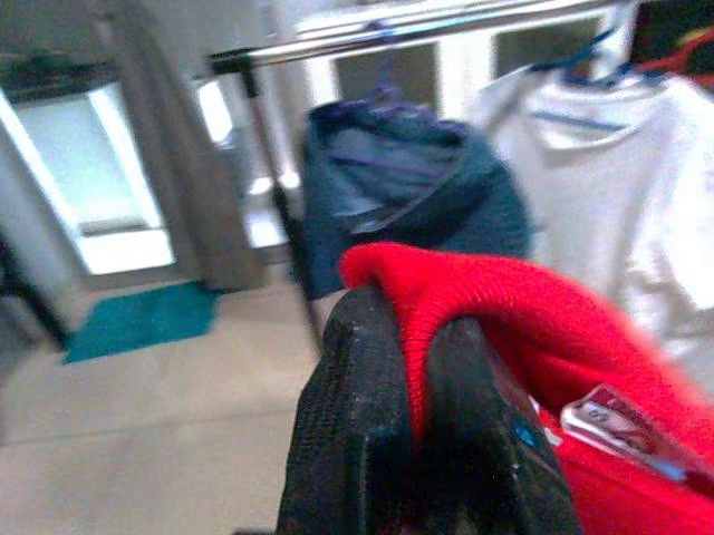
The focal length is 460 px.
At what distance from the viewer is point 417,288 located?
0.247ft

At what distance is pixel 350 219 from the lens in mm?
600

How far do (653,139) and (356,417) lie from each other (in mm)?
605

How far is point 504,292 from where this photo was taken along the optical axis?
7.4cm

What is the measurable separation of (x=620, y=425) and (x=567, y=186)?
0.609 meters

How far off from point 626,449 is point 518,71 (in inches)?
25.60

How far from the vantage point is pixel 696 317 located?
58.0 centimetres

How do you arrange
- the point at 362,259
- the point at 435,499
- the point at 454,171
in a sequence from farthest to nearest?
the point at 454,171, the point at 362,259, the point at 435,499

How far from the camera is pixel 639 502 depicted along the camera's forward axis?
74 millimetres

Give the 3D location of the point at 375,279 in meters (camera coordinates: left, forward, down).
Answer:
(-0.003, 0.087, 0.002)

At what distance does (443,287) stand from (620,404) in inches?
1.47

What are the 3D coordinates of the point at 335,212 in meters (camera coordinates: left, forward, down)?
(0.035, 0.615, -0.079)

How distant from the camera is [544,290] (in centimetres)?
7.5

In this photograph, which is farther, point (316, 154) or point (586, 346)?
point (316, 154)

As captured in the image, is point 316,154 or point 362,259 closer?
point 362,259

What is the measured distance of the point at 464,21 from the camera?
0.506 metres

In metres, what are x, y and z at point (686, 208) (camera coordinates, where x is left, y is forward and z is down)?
(-0.376, 0.519, -0.072)

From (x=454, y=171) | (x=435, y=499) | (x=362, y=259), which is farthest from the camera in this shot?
(x=454, y=171)

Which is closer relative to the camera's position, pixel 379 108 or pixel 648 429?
pixel 648 429

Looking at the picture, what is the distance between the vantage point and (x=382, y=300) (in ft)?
0.245

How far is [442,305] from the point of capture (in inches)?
2.89

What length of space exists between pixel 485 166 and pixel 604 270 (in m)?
0.260

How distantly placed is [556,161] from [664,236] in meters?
0.165
